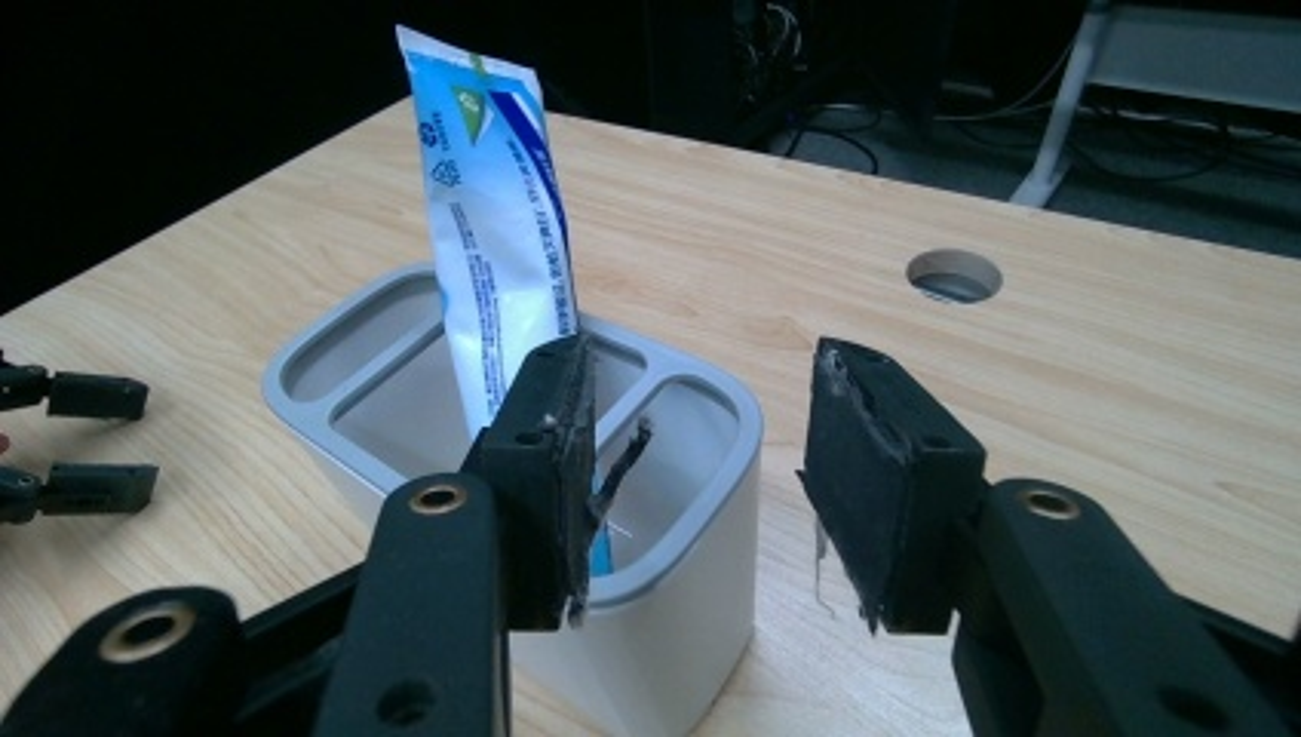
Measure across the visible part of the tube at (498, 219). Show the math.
True size ≈ 3.7 cm
Edge pixels: (429, 231), (559, 209)
Size in the image = √((559 - 429)² + (231 - 209)²) = 132 px
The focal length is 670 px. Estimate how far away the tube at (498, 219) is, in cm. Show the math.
Distance = focal length × true size / size in the image = 670 × 3.7 / 132 = 18.8 cm
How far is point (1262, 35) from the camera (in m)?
1.196
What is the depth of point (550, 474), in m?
0.075
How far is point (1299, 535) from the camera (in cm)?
24.4
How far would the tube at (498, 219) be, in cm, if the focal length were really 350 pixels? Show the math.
Distance = focal length × true size / size in the image = 350 × 3.7 / 132 = 9.8 cm
